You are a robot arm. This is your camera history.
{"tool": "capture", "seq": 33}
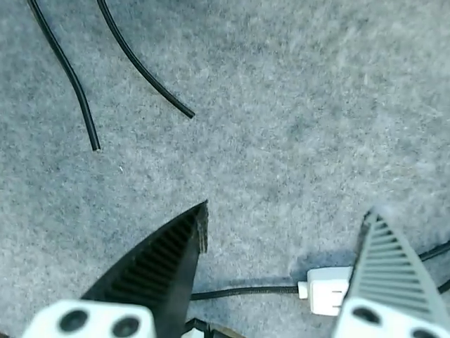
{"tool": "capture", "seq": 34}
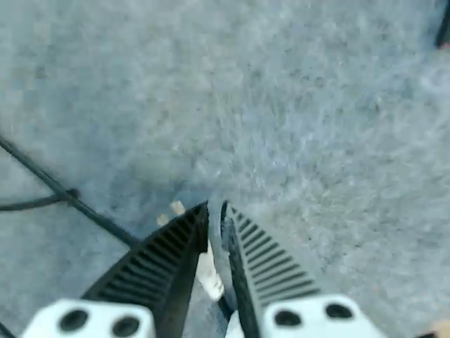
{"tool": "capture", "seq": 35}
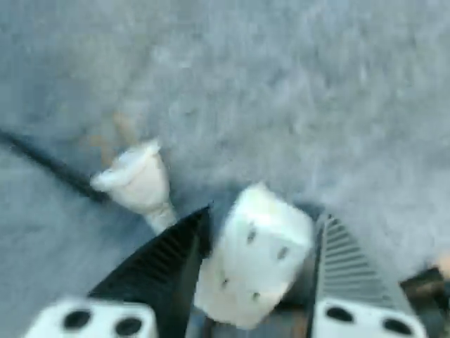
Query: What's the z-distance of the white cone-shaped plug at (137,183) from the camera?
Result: 12.0 cm
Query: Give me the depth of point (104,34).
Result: 10.0 cm
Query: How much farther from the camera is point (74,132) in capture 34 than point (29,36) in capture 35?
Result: 9.1 cm
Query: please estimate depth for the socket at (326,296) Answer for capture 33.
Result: 23.3 cm
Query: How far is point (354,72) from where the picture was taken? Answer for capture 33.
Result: 22.6 cm
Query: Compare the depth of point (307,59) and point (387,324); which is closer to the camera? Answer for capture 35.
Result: point (387,324)
